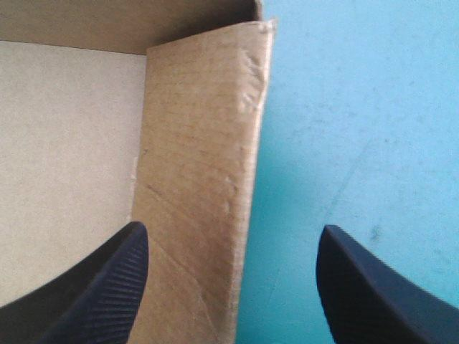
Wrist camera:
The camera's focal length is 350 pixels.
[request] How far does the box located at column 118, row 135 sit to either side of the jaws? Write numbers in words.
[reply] Left seven centimetres.
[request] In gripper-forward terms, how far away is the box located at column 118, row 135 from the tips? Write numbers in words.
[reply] Eleven centimetres.
